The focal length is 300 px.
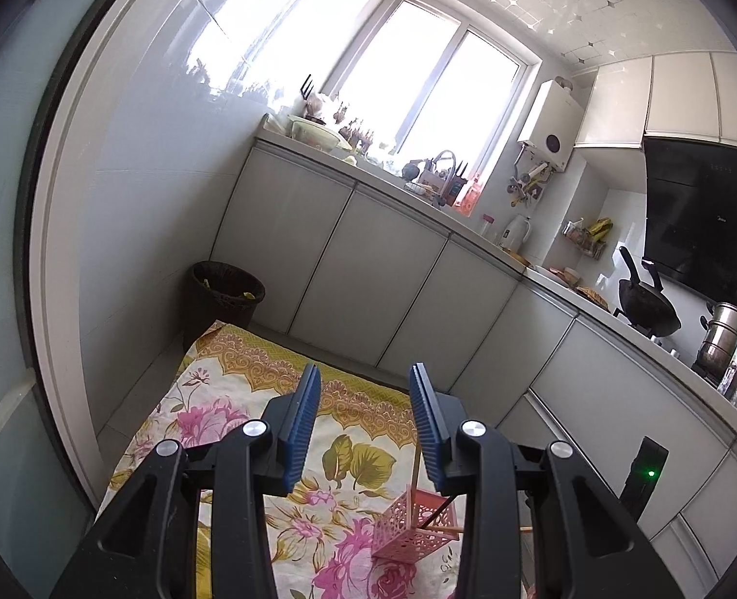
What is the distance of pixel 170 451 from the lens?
0.194ft

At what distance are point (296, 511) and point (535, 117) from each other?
197.8 centimetres

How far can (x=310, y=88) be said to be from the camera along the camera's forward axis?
1133 mm

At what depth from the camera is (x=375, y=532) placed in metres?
0.329

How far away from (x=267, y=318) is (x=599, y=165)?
1.886 m

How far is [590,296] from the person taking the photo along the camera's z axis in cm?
110.8

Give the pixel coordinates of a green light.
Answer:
(650, 473)

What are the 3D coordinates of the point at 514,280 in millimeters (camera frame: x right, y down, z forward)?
(634, -82, 1188)

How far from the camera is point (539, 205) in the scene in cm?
157.5

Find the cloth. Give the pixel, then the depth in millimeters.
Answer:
[213,394], 421 millimeters

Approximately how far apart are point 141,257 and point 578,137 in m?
1.982

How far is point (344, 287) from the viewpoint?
3.651 ft

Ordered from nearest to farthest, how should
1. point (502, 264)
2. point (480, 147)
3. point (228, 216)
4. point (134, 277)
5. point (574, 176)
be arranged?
1. point (134, 277)
2. point (228, 216)
3. point (502, 264)
4. point (574, 176)
5. point (480, 147)

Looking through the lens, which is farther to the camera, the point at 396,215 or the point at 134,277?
the point at 396,215

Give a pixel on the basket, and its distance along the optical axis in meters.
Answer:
(407, 534), 0.268 meters

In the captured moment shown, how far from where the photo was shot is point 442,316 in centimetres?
121.0

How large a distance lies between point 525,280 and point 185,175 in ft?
4.153

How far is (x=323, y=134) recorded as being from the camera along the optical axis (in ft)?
3.444

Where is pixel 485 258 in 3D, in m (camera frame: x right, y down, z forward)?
(0.473, -0.166, 1.138)

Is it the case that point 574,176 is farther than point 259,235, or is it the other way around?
point 574,176
